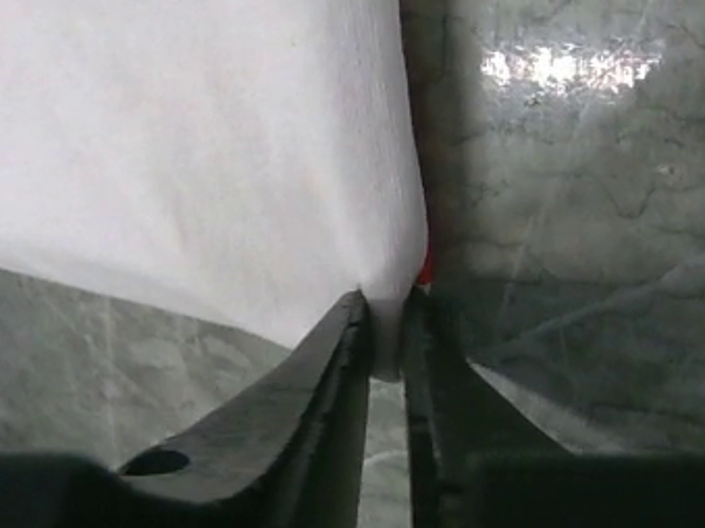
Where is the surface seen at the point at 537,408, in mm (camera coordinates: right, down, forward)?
(33, 25, 144)

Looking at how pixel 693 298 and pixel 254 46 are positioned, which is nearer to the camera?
pixel 693 298

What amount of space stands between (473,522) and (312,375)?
0.066 m

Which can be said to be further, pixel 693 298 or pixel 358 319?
pixel 358 319

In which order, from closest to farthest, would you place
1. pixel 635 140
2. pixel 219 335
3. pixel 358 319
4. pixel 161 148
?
pixel 635 140, pixel 358 319, pixel 161 148, pixel 219 335

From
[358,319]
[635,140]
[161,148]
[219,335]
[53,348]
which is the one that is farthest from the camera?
[53,348]

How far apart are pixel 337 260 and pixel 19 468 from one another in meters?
0.115

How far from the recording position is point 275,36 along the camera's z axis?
13.6 centimetres

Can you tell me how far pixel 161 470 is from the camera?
0.076 meters

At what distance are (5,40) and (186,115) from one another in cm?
6.5

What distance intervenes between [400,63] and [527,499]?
99mm

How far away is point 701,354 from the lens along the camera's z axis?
117mm

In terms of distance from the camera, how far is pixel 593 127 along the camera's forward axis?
0.111m

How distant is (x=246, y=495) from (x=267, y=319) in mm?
110

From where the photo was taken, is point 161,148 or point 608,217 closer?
point 608,217

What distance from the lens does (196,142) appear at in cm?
16.3

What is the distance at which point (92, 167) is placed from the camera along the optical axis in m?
0.195

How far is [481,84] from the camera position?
120mm

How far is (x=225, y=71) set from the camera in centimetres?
14.8

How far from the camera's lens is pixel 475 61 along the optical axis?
0.118 m

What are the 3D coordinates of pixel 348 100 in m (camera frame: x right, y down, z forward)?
(-0.001, -0.027, 0.132)

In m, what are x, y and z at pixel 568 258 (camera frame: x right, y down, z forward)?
(0.033, -0.001, 0.124)
